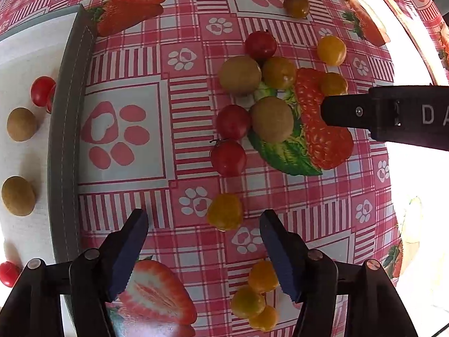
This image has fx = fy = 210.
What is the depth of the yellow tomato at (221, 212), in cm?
11.4
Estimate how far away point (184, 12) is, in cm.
13.3
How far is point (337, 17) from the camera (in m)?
0.14
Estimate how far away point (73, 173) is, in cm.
11.2
